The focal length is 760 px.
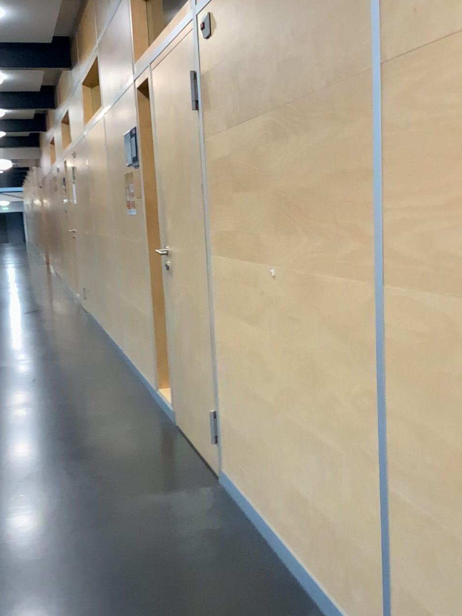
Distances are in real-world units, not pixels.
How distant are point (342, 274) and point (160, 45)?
2301 millimetres

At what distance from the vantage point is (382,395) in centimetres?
186

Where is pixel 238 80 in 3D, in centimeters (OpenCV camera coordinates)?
(3, -80, 272)

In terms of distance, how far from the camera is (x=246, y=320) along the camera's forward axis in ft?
9.55

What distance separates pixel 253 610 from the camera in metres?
2.38

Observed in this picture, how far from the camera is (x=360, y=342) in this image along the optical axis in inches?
76.6

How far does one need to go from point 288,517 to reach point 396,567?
2.45 ft

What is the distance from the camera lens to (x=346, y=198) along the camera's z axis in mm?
1948

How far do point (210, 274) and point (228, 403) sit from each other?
0.59 m

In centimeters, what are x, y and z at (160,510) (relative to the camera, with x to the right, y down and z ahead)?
(-30, 87, 322)

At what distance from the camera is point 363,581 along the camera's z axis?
6.72ft

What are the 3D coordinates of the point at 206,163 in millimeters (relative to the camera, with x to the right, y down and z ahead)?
(-103, -612, 3237)

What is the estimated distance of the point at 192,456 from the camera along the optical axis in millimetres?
3904

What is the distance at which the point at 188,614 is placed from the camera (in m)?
2.38

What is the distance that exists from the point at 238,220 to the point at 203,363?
1057 mm

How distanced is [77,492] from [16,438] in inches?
37.5

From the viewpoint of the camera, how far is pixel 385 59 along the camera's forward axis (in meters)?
1.69
